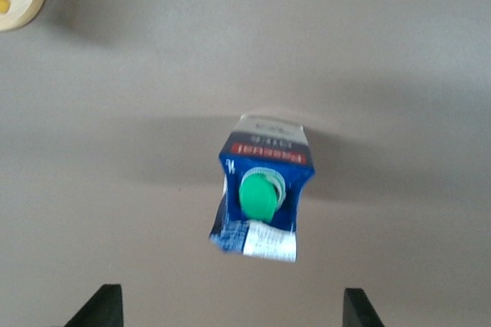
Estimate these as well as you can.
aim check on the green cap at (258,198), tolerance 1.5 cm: nope
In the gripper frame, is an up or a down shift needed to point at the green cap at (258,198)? Up.
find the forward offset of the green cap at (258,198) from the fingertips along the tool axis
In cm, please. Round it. Approximately 10 cm.
